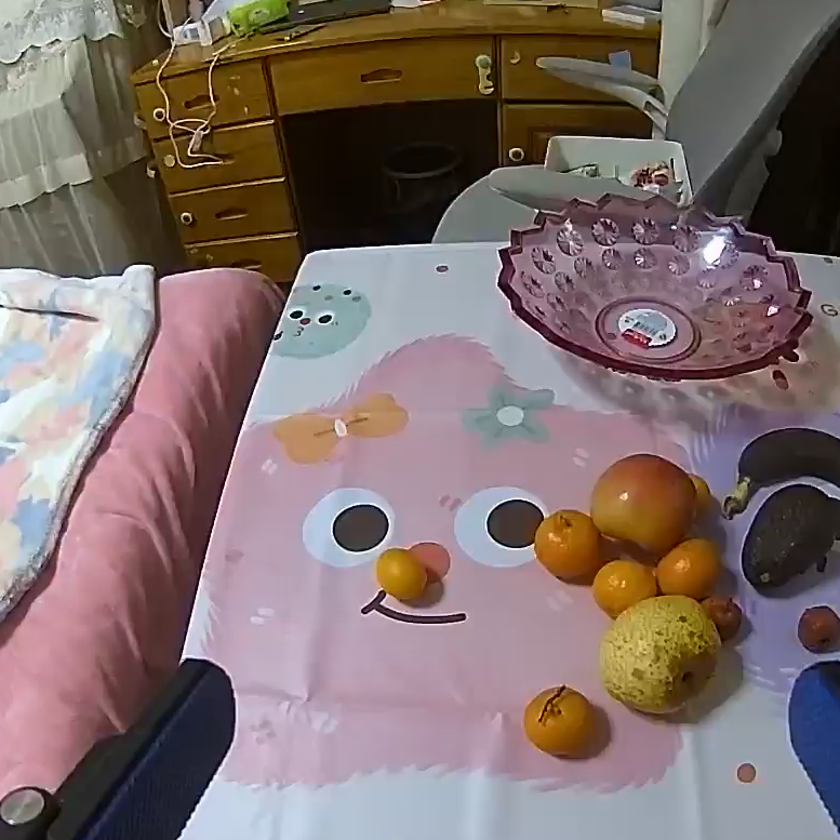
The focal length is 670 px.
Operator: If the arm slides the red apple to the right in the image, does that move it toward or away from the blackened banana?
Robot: toward
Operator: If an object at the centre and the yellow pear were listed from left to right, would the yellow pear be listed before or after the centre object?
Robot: after
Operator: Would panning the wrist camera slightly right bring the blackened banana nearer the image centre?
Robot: yes
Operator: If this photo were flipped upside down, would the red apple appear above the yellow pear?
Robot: no
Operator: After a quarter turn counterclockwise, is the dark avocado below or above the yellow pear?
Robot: above
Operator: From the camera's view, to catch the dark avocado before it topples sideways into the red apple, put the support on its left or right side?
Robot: left
